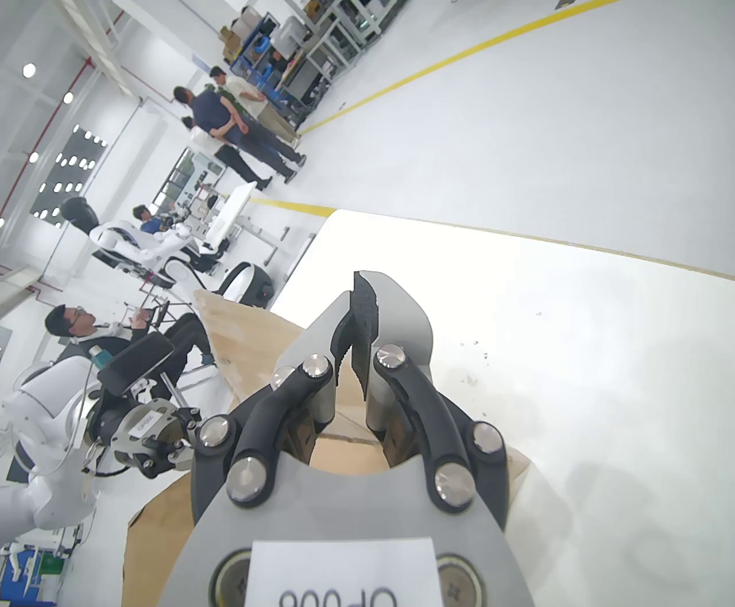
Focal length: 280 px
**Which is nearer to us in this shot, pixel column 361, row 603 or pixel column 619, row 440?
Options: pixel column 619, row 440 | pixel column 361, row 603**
pixel column 361, row 603

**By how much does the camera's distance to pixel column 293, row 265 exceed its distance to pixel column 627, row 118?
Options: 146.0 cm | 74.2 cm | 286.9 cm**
146.0 cm

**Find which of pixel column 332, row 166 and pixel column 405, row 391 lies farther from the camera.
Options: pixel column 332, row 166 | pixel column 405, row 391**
pixel column 332, row 166

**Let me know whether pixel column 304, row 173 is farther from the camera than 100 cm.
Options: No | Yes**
Yes

